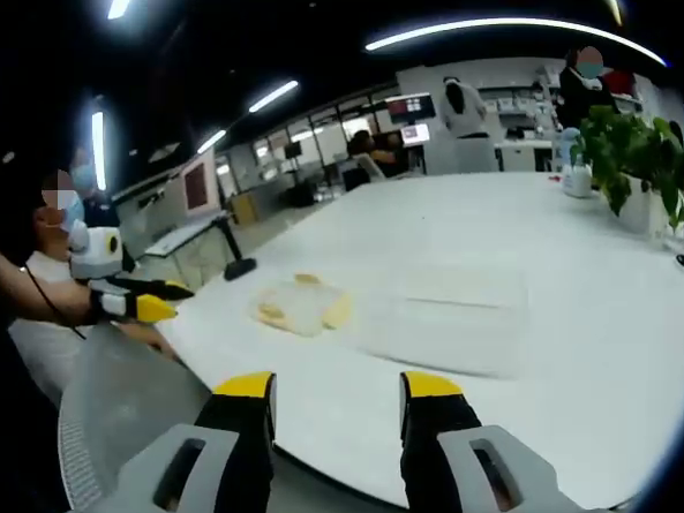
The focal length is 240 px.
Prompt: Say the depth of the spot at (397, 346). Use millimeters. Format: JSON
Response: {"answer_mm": 269}

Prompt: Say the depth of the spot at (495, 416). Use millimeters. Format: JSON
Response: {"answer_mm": 149}

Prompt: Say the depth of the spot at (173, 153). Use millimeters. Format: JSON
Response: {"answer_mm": 4031}

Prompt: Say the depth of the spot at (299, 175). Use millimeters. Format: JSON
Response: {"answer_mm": 5228}

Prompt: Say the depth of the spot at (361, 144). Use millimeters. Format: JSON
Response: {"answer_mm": 2583}

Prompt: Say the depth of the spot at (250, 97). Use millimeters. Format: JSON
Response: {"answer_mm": 3916}

